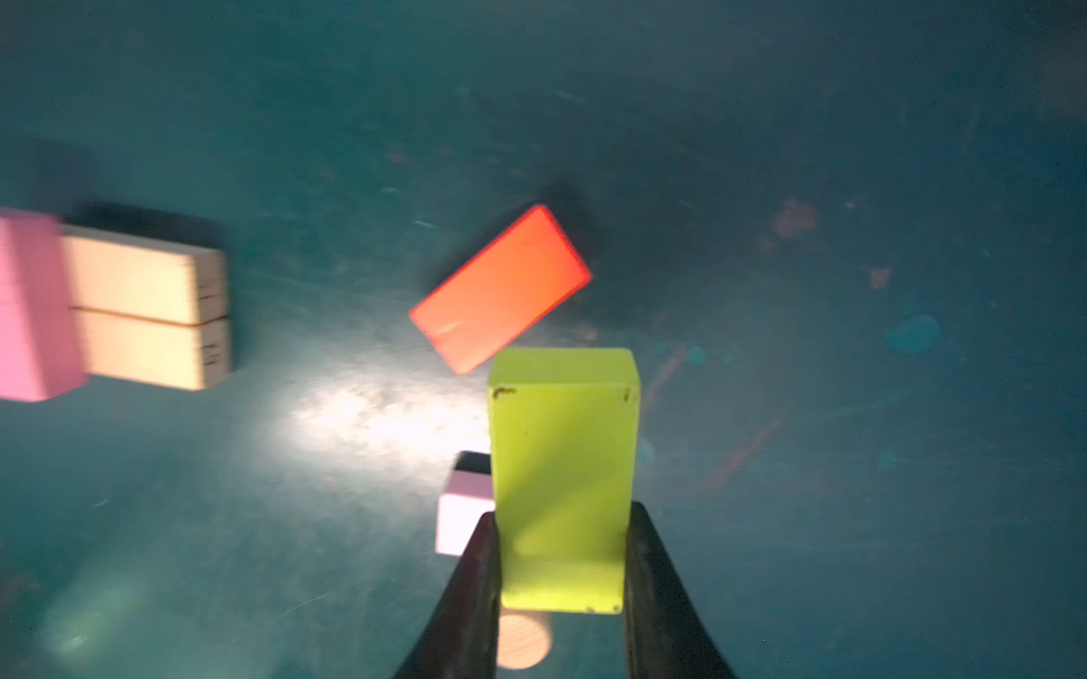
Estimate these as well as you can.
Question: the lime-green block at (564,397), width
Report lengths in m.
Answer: Just about 0.028 m.

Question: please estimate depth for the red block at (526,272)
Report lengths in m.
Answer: Roughly 0.131 m from the viewpoint.

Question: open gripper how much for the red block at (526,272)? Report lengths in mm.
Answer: Close to 29 mm.

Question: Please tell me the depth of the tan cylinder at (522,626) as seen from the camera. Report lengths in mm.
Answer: I'd say 155 mm.

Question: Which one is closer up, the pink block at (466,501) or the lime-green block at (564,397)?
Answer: Pretty sure it's the lime-green block.

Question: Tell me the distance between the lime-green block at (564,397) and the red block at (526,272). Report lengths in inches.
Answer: Close to 2.7 in.

